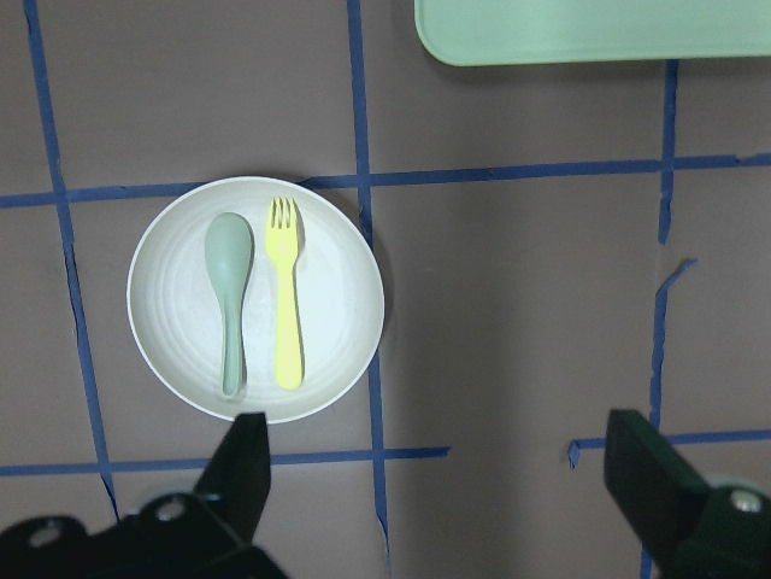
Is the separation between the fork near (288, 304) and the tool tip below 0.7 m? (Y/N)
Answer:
Y
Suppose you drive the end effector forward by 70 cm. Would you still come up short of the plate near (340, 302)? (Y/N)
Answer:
N
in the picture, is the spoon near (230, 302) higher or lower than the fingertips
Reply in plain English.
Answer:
The spoon near (230, 302) is higher in the picture.
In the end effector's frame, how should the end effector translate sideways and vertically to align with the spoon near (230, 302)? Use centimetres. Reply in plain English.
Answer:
The alignment correction needed for the spoon near (230, 302) in the end effector's frame is 15.1 cm left and 3.4 cm down.
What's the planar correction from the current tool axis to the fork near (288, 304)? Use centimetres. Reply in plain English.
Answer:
In gripper coordinates, pointing the fingers straight at the fork near (288, 304) calls for a shift of 10.4 cm left and 3.6 cm down.
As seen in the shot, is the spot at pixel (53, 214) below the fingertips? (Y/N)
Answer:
N.
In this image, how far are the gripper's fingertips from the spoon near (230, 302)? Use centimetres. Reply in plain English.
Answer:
The separation between the fingertips and the spoon near (230, 302) measures 33.0 cm.
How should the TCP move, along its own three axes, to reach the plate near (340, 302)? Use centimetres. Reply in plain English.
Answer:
In the end effector's frame, the offset from the fingertips to the plate near (340, 302) is 6.3 cm left, 3.6 cm down and 30.0 cm forward.
